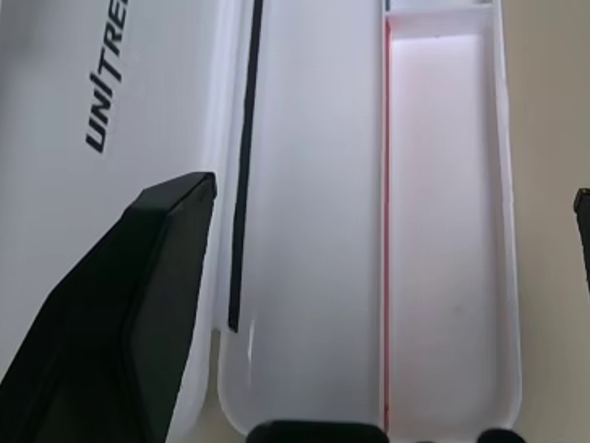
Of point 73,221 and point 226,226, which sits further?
point 226,226

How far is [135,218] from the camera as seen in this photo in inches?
3.87

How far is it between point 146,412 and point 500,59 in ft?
0.548

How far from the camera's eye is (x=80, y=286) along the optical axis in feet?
0.283

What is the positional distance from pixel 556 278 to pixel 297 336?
80 mm

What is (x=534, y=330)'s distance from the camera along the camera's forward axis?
7.30 inches

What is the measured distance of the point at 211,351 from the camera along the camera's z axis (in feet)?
0.658

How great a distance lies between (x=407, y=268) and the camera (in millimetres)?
197

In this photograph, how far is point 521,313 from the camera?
0.188 m

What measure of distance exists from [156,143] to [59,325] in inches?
4.75

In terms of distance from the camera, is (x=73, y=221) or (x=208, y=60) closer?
(x=73, y=221)

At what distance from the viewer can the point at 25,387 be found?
0.241 ft

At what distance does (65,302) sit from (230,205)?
0.421ft

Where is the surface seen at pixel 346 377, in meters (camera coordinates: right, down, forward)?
(0.015, 0.046, 0.192)

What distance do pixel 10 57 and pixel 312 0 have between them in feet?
0.378

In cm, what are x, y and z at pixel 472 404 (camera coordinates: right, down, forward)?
(5.1, 5.2, 18.2)

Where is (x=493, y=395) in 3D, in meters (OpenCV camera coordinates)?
(0.057, 0.049, 0.181)

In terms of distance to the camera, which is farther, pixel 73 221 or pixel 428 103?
pixel 428 103

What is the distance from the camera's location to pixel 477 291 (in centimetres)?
19.0

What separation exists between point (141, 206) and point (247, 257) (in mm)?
110

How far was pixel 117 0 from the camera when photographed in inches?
7.33
